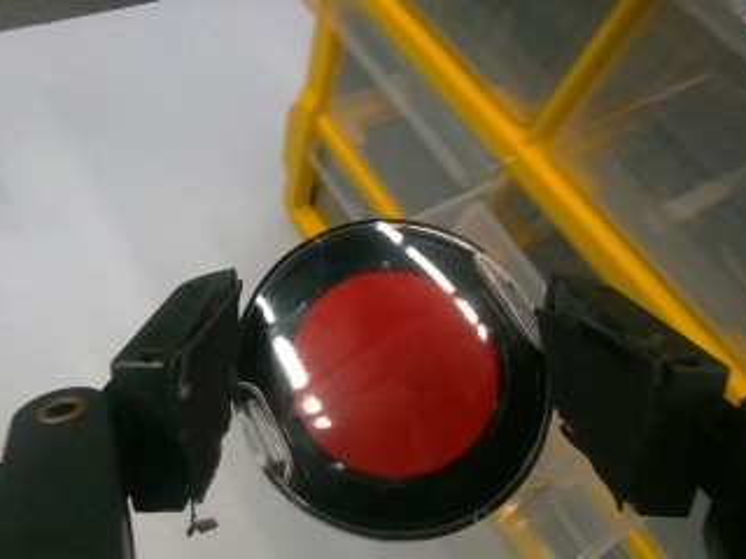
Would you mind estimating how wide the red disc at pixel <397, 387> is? The red disc at pixel <397, 387>: about 3.2 centimetres.
